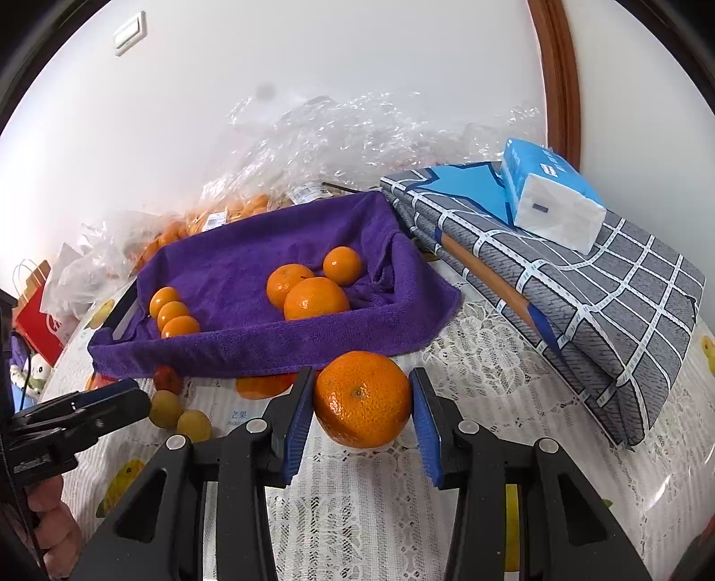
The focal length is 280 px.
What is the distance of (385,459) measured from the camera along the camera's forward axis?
4.87 inches

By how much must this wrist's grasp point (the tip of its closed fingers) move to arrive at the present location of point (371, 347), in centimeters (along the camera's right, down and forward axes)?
(0.4, -1.1, 3.3)

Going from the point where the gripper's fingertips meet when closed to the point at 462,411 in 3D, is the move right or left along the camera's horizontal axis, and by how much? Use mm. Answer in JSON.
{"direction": "right", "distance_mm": 53}

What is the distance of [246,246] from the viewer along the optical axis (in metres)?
0.322

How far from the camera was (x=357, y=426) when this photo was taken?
0.095 m

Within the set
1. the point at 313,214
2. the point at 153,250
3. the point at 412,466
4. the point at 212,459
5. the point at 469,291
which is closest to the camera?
the point at 212,459

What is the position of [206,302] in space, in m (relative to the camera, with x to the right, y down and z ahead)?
(-0.158, -0.002, 0.249)

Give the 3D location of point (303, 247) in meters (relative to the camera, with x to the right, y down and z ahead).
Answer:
(-0.061, -0.059, 0.278)

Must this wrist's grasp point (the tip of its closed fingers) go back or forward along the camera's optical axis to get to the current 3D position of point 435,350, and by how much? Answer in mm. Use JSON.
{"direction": "forward", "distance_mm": 40}

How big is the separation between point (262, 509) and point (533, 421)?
137 millimetres

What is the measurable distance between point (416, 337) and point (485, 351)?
0.047m

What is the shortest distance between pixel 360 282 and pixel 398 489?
0.152m

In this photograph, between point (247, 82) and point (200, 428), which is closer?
point (200, 428)

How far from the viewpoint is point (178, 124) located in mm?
348

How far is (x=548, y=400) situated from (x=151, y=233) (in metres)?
0.558

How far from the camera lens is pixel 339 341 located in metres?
0.159

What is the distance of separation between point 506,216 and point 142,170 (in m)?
0.650

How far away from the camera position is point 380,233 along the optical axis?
23.4 cm

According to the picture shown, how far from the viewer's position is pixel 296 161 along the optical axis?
0.380 meters

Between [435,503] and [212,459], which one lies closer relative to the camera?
[212,459]

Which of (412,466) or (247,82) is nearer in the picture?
(412,466)

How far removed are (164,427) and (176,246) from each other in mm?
278

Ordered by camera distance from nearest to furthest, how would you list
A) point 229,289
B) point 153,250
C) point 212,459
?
point 212,459 < point 229,289 < point 153,250

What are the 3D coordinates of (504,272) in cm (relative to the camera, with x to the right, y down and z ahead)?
(9.0, -2.0, 15.7)

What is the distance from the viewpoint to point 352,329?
0.512ft

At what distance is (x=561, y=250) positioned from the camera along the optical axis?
0.196 meters

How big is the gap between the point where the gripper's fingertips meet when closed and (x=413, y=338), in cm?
4.8
